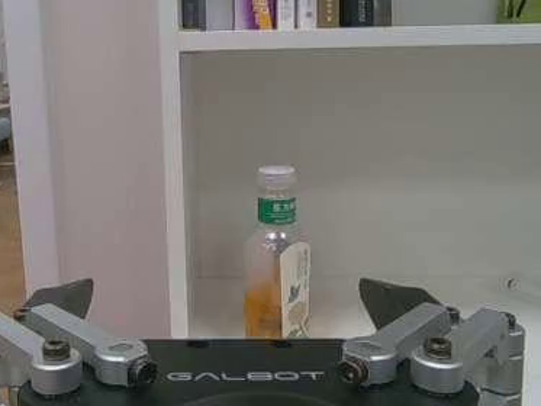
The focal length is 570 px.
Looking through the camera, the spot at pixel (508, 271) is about 0.871 metres away.
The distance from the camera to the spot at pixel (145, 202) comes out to 0.810 metres.
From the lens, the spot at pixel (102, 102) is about 0.769 metres away.
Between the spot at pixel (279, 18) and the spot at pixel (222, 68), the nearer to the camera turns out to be the spot at pixel (279, 18).
